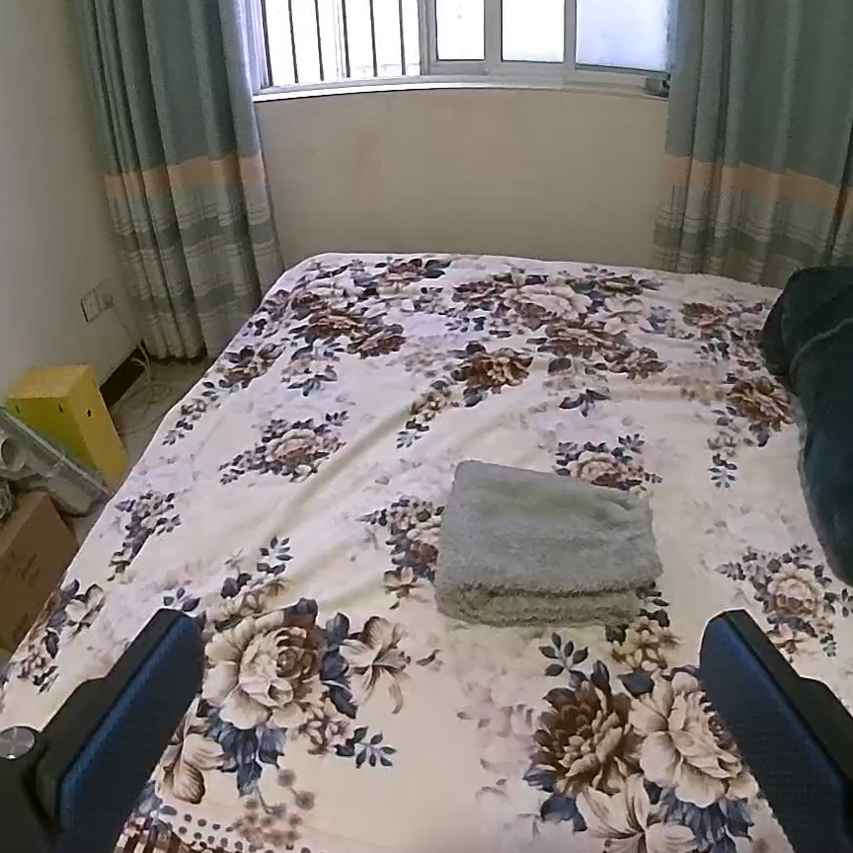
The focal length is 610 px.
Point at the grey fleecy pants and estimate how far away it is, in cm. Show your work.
Pixel: (544, 547)
Edge pixels: (439, 537), (662, 570)
Apparent size = √((662 - 439)² + (570 - 537)²) = 225 px
Physical size ≈ 31.1 cm
Depth = focal length × physical size / apparent size = 610 × 31.1 / 225 = 84.3 cm
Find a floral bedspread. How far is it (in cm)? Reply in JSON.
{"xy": [406, 379], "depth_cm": 123.6}
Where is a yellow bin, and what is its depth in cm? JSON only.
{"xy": [65, 419], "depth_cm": 151.9}
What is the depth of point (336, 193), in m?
1.896
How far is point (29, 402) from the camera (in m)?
1.483
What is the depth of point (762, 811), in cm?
55.4
